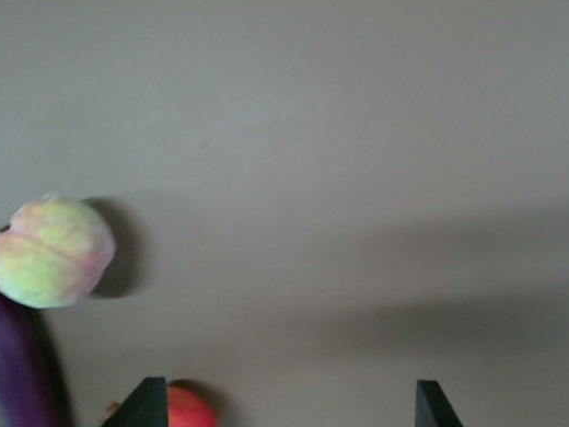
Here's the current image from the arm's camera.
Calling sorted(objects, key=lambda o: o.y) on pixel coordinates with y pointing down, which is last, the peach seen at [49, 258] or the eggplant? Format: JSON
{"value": "the eggplant"}
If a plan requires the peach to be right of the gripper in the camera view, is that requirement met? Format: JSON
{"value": "no"}
